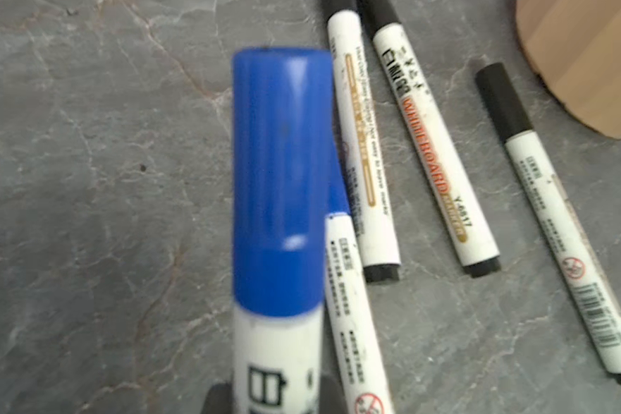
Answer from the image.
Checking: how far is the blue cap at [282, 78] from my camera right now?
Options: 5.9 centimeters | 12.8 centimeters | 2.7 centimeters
5.9 centimeters
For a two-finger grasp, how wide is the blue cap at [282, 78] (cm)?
1.2 centimeters
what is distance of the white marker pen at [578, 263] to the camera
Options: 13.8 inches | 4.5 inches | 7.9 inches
7.9 inches
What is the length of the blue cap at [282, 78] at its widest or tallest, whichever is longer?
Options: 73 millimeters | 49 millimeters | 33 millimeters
33 millimeters
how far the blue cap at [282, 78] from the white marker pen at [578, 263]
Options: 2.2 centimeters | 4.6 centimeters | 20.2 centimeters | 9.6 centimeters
20.2 centimeters
